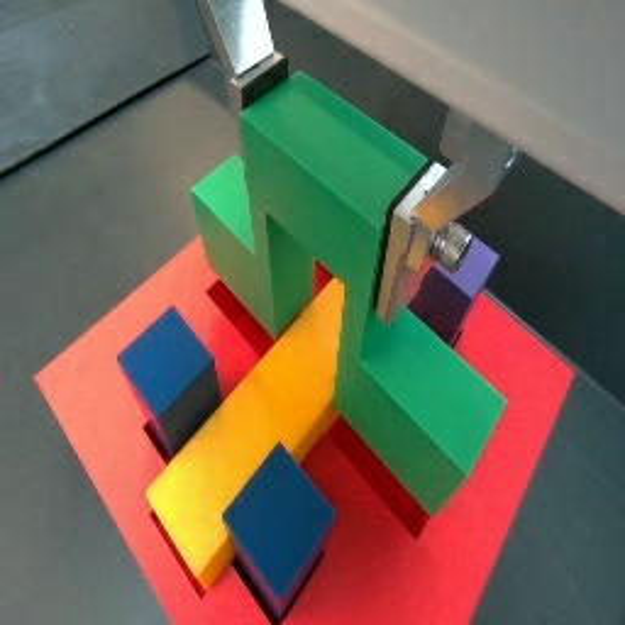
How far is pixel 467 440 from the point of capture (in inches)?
5.42

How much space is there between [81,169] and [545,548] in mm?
445

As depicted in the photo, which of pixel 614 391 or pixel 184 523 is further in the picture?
pixel 614 391

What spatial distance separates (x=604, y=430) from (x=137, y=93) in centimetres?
49.8

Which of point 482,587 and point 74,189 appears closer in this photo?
point 482,587

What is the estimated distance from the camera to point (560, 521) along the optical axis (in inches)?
9.83

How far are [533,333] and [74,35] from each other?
48.0cm

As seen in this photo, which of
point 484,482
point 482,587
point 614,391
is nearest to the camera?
point 482,587

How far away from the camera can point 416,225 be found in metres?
0.105

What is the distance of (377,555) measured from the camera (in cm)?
18.3

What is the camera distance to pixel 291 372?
193 millimetres

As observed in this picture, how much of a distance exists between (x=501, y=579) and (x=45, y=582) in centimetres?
27.1

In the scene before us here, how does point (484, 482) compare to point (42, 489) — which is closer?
point (484, 482)

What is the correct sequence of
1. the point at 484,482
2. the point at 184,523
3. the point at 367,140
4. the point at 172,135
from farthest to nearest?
the point at 172,135
the point at 484,482
the point at 184,523
the point at 367,140

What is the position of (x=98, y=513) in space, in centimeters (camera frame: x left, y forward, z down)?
(12.8, 23.4, 9.4)

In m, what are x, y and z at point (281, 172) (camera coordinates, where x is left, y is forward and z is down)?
(0.008, 0.130, -0.036)

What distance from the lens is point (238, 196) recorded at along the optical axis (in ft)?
0.636

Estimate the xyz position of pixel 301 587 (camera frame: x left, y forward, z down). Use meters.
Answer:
(0.002, 0.185, 0.101)

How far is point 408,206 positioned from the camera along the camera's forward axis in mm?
107

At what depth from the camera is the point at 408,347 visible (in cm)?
15.5

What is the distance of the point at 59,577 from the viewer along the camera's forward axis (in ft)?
0.715

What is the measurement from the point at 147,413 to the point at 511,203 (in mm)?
276

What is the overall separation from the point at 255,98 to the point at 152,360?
90 mm
